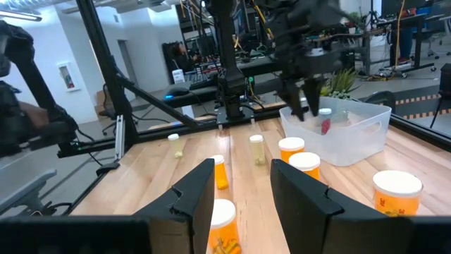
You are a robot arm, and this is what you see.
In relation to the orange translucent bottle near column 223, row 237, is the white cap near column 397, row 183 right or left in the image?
right
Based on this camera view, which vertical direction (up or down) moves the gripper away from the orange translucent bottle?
up
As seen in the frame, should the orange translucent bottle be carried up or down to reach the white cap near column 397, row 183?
up
